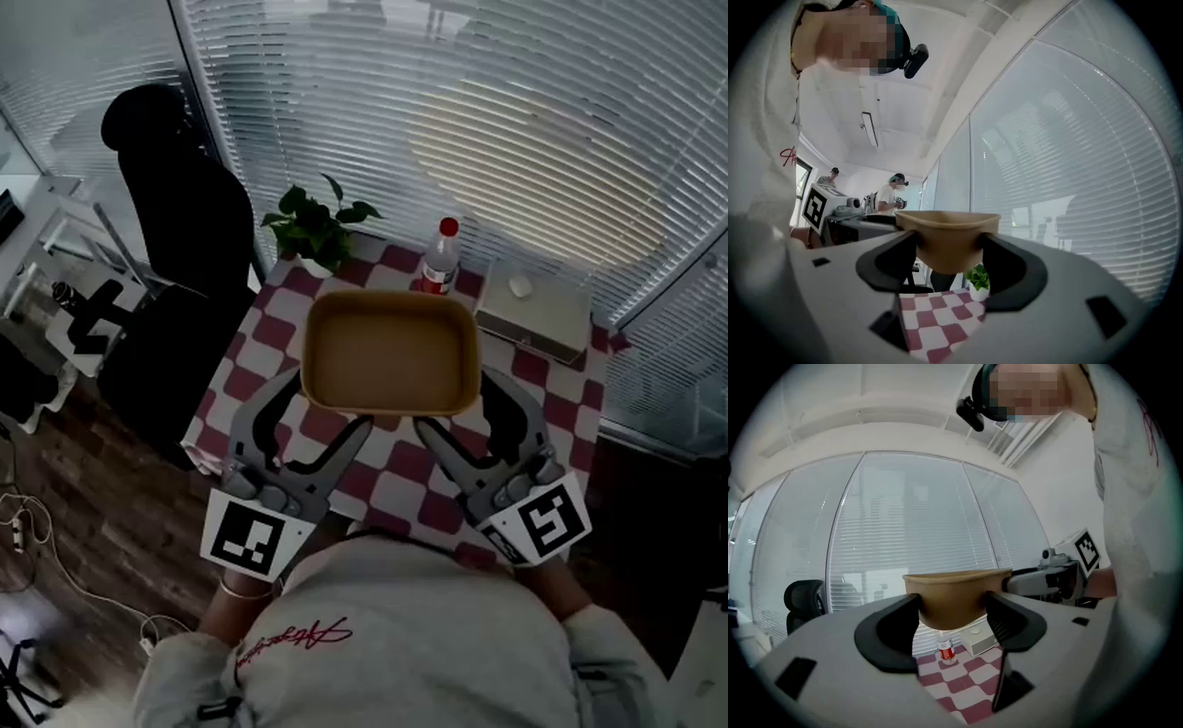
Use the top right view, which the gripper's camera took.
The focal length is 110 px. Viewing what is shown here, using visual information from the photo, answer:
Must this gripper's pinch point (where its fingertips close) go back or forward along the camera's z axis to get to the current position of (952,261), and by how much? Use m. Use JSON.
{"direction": "back", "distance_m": 0.029}

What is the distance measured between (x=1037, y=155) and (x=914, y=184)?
3707 mm

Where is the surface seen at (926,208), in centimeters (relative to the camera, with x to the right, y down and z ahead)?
(-60.5, 64.3, 248.9)

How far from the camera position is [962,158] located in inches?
45.88

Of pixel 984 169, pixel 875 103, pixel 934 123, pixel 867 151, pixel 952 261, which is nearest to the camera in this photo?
pixel 952 261

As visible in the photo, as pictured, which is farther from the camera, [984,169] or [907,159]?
[907,159]

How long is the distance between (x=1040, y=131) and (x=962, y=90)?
180.8 centimetres

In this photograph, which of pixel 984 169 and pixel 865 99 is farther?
pixel 865 99

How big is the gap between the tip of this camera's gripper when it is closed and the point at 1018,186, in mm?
531

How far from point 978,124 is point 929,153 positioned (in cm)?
254.4

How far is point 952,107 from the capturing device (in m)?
1.955

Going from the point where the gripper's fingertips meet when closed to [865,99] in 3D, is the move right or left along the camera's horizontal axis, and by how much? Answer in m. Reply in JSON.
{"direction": "left", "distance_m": 1.801}

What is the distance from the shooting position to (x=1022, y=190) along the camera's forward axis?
1.559ft

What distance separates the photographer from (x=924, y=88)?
1678 mm

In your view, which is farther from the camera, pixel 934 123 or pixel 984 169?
pixel 934 123

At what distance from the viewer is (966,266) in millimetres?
81

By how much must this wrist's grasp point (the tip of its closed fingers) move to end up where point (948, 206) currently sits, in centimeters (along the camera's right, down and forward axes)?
(-3.3, 26.2, 116.3)

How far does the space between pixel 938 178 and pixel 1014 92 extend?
5.447 feet

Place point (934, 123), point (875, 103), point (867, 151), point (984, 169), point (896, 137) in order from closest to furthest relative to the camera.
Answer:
point (984, 169) < point (875, 103) < point (934, 123) < point (896, 137) < point (867, 151)

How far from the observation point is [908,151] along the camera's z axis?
3.602 meters

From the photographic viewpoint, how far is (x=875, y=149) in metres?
3.362

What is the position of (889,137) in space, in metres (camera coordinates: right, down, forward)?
(-1.894, -1.349, 2.871)

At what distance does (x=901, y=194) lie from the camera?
341.9cm

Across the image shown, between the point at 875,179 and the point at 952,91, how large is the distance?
3445 millimetres

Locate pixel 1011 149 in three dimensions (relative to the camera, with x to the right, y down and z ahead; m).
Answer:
(0.359, -0.193, 0.581)

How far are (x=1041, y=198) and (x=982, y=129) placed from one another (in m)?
0.754

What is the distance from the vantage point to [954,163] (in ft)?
4.483
